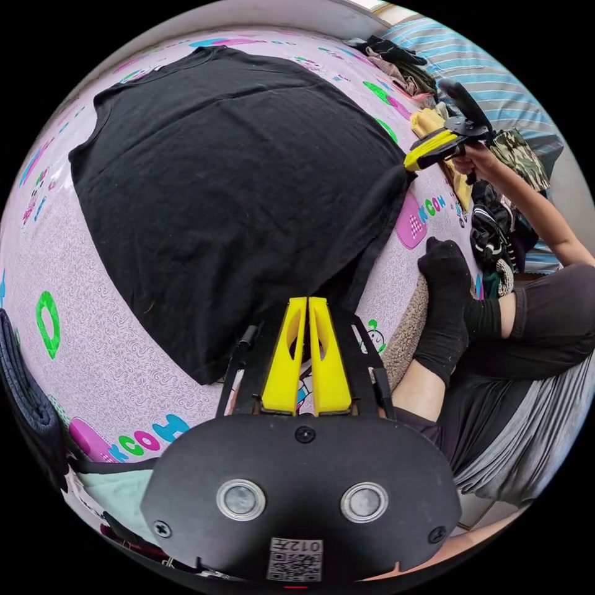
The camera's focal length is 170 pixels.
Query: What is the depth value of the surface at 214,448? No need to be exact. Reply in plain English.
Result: The surface at 214,448 lies at roughly 0.04 m from the camera.
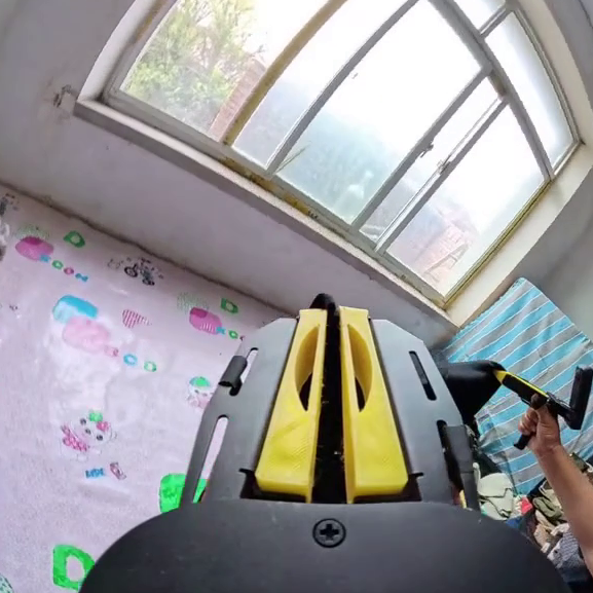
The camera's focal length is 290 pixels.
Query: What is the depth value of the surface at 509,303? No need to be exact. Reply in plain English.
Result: The surface at 509,303 lies at roughly 1.69 m from the camera.
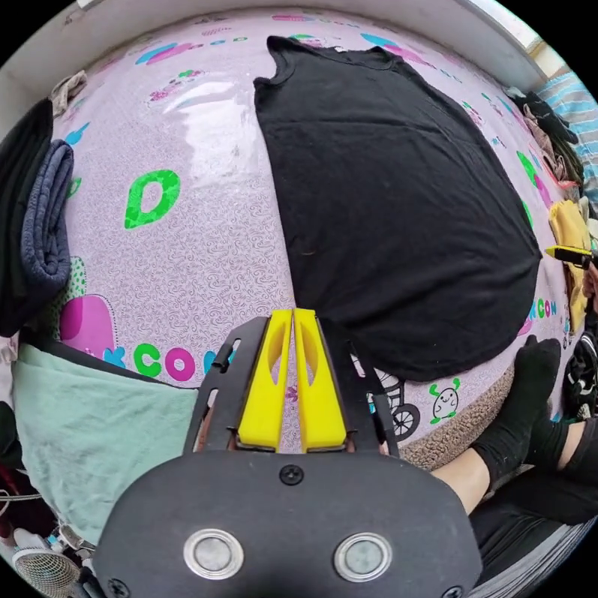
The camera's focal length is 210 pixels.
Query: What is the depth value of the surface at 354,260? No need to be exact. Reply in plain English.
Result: The surface at 354,260 lies at roughly 0.25 m from the camera.
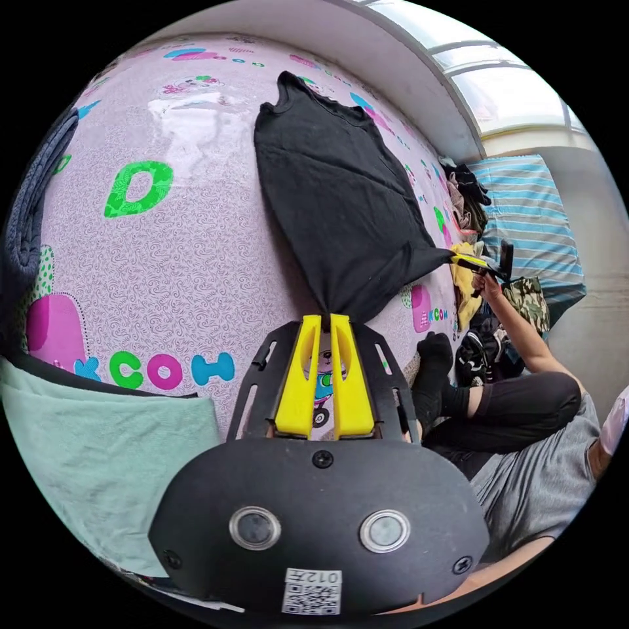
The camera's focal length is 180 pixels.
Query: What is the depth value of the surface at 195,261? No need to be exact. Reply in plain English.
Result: The surface at 195,261 lies at roughly 0.18 m from the camera.
